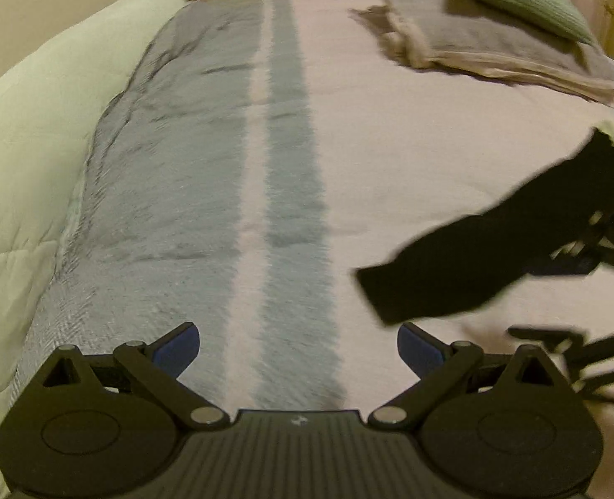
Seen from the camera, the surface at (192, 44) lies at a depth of 77.5 cm.
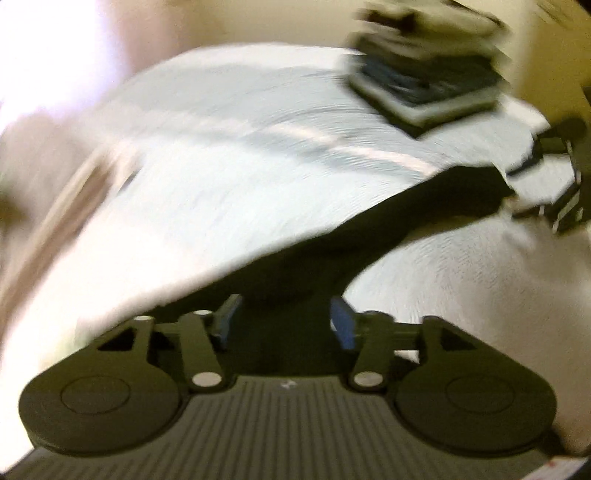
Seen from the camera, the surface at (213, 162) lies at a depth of 40.1 cm.
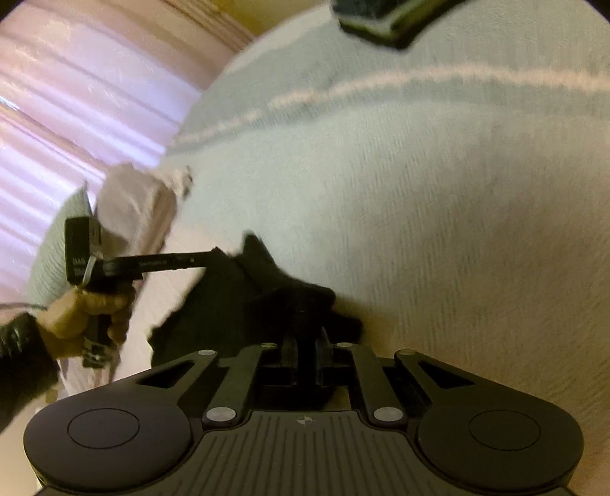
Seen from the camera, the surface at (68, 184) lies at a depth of 109.0 cm.
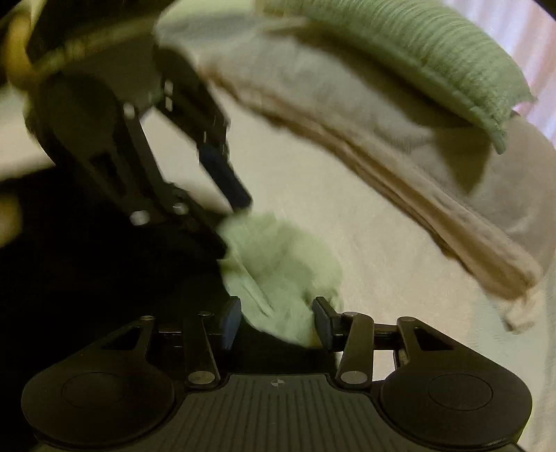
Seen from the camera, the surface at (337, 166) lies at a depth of 32.6 cm.
